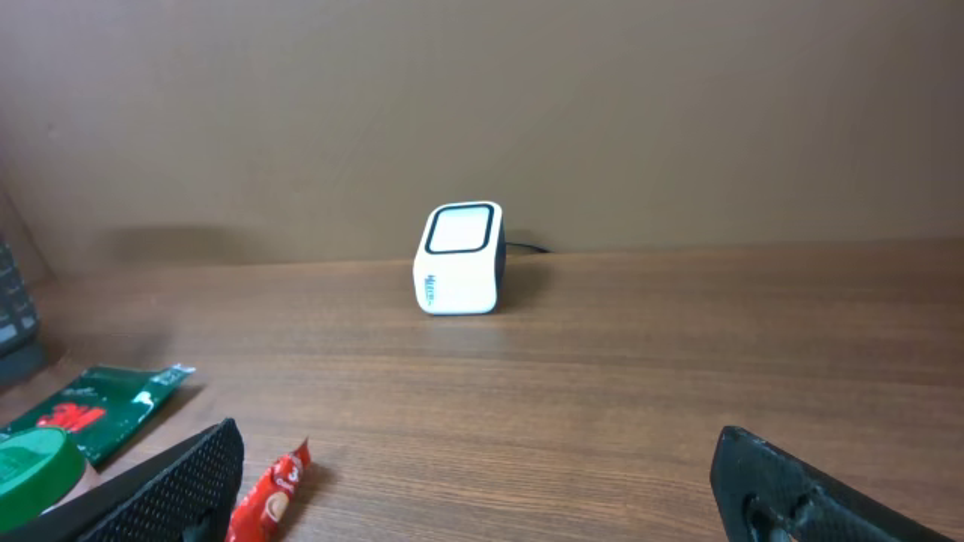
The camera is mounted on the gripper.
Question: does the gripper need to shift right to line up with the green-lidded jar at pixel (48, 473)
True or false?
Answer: False

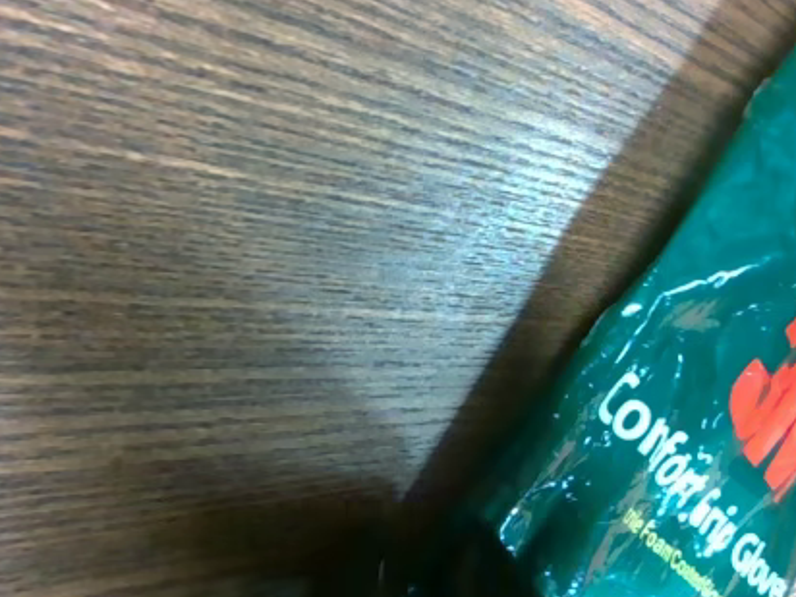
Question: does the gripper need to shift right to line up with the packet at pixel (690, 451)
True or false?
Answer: True

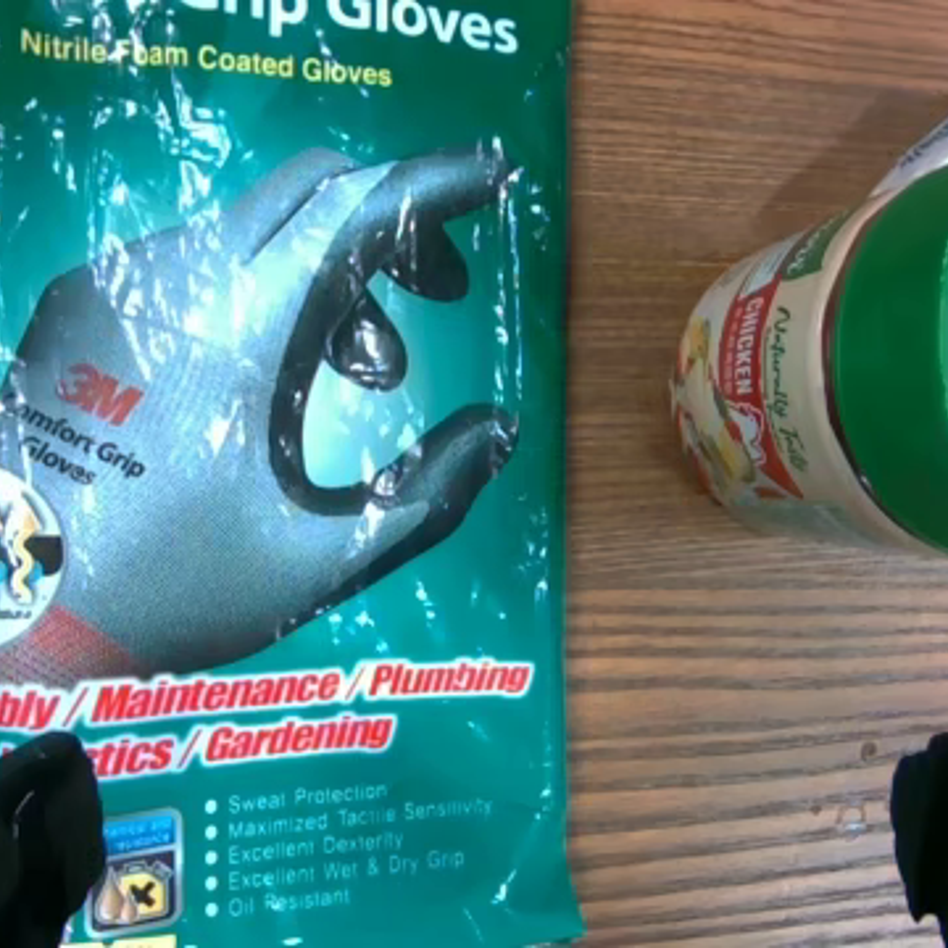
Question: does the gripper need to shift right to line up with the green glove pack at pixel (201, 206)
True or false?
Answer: False

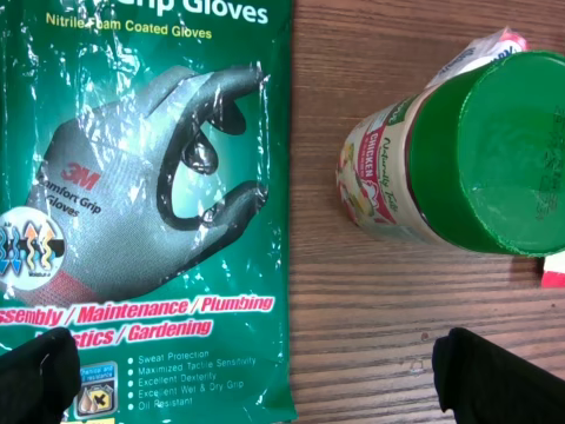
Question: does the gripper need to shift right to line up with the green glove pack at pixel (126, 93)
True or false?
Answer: False

